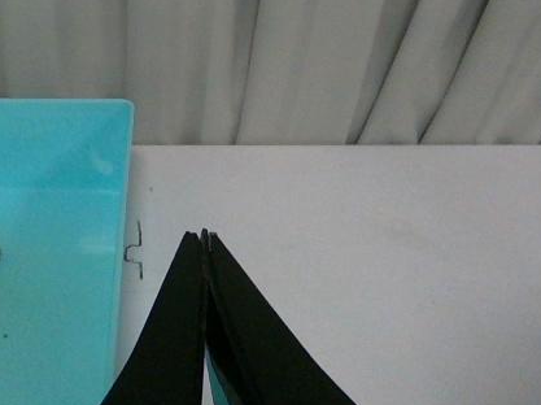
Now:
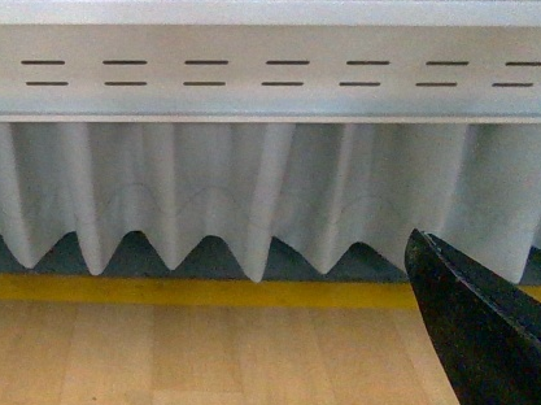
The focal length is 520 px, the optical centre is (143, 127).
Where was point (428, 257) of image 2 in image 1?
on the gripper
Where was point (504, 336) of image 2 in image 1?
on the gripper
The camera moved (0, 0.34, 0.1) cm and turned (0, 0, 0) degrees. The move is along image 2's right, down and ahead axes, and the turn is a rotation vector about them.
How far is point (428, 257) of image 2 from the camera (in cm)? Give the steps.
Same point in image 1: it moves with the camera, so can't triangulate
Estimated depth: about 9.2 cm
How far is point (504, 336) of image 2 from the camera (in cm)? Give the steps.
Same point in image 1: it moves with the camera, so can't triangulate
Estimated depth: about 7.4 cm
